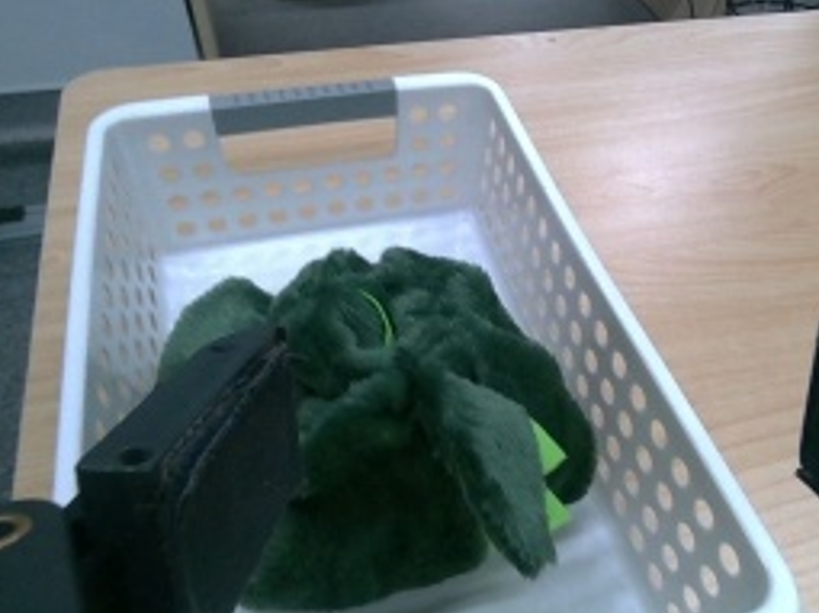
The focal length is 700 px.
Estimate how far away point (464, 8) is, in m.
1.694
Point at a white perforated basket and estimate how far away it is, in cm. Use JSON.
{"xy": [660, 611], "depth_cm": 23.2}
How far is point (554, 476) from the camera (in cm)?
22.5
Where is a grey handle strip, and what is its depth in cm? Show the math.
Pixel: (281, 107)
Edge pixels: (213, 116), (395, 98)
Size in the image = sqrt((395 - 213)^2 + (116 - 98)^2) = 183 px
Real size: about 7.8 cm
Depth = focal length * real size / size in the image = 700 * 7.8 / 183 = 29.8 cm
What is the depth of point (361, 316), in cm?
20.4
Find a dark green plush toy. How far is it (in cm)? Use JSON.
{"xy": [448, 447], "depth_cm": 17.8}
